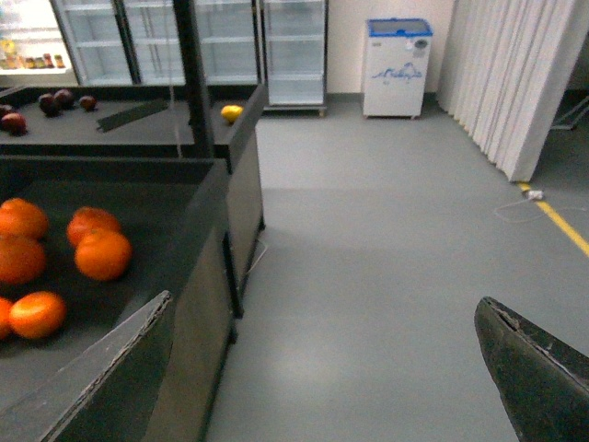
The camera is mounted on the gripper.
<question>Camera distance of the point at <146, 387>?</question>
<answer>Approx. 8.4 cm.</answer>
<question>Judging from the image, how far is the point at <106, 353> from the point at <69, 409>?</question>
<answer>Approx. 1.4 cm.</answer>
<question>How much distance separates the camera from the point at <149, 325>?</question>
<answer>Approx. 8.4 cm.</answer>
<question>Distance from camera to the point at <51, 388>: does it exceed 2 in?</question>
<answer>Yes.</answer>
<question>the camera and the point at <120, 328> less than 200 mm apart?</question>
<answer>Yes.</answer>
